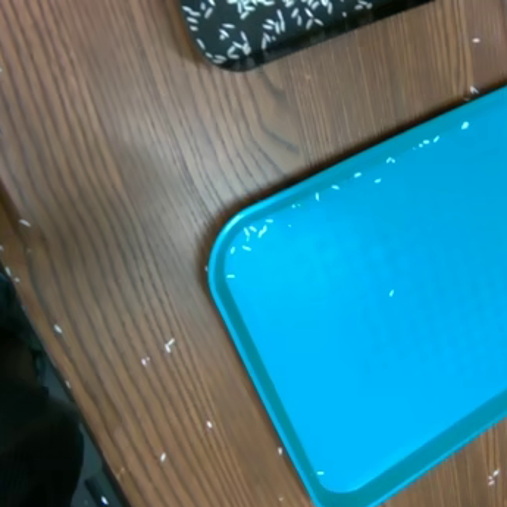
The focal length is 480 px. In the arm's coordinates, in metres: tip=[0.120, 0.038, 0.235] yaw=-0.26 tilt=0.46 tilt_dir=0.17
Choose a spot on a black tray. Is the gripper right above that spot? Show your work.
Black tray: at (246, 31)
Spot straight below the gripper: (154, 225)
Offset right in the picture ≈ 0.064 m
Offset up in the picture ≈ 0.122 m
Picture right, in the arm's axes = (cos(yaw), sin(yaw)) = (cos(-0.26), sin(-0.26)) = (0.966, -0.257)
Picture up, in the arm's axes = (-sin(yaw), cos(yaw)) = (0.257, 0.966)
Move = offset right × picture right + offset up × picture up = 0.064 × (0.966, -0.257) + 0.122 × (0.257, 0.966) = (0.093, 0.101) m
Target = tip + move = (0.120, 0.038) + (0.093, 0.101) = (0.213, 0.139) m
Distance to move = √(0.093² + 0.101²) = 0.137 m
Lined up (within 0.02 m)? 0.137 ≥ 0.02, so no
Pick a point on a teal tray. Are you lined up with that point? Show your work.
Teal tray: at (425, 279)
Spot straight below the gripper: (154, 225)
Offset right in the picture ≈ 0.217 m
Offset up in the picture ≈ -0.061 m
Picture right, in the arm's axes = (cos(yaw), sin(yaw)) = (cos(-0.26), sin(-0.26)) = (0.966, -0.257)
Picture up, in the arm's axes = (-sin(yaw), cos(yaw)) = (0.257, 0.966)
Move = offset right × picture right + offset up × picture up = 0.217 × (0.966, -0.257) + (-0.061) × (0.257, 0.966) = (0.194, -0.115) m
Target = tip + move = (0.120, 0.038) + (0.194, -0.115) = (0.314, -0.077) m
Distance to move = √(0.194² + (-0.115)²) = 0.226 m
Lined up (within 0.02 m)? 0.226 ≥ 0.02, so no
